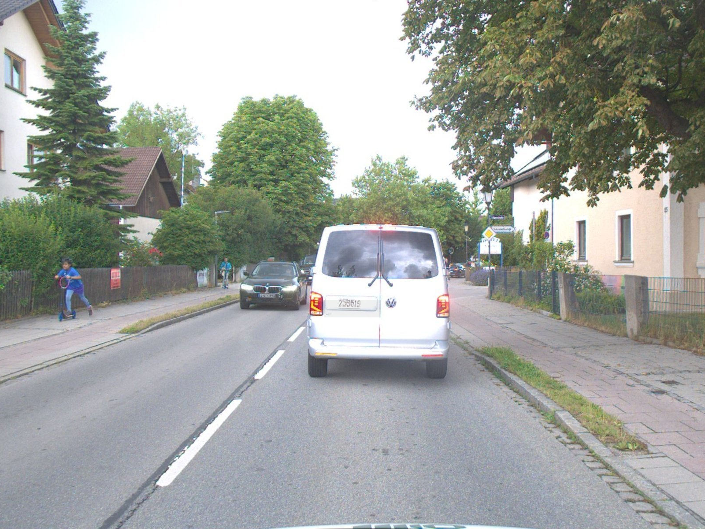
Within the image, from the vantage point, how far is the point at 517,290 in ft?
77.8

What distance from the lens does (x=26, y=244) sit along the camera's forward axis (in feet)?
55.9

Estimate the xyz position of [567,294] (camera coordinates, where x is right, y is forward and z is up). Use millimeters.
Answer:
(5282, 17318, -706)

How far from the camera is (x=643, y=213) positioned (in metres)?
20.7

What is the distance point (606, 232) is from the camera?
23440 mm

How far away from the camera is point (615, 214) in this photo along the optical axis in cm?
2269

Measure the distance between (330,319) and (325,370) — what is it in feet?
2.12

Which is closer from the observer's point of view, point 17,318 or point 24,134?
point 17,318

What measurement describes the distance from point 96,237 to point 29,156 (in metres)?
7.53

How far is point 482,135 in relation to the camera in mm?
12178

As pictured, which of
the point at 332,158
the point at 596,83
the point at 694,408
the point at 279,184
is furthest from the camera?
the point at 332,158

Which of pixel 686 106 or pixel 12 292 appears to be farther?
pixel 12 292

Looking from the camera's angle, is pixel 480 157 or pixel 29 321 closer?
pixel 480 157

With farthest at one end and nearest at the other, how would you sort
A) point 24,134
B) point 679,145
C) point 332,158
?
point 332,158
point 24,134
point 679,145

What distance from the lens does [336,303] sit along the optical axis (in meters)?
8.79

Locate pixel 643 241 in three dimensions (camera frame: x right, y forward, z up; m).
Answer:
(8.58, 20.75, 0.65)

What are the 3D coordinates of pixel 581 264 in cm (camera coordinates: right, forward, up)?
(700, 2157, 1)

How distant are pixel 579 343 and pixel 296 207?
1773 inches

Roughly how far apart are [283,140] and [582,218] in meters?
35.5

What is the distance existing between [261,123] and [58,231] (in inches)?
1500

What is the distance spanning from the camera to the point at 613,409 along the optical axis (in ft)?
22.6

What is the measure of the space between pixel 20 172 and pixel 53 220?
5852 mm

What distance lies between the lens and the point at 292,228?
57.2 metres
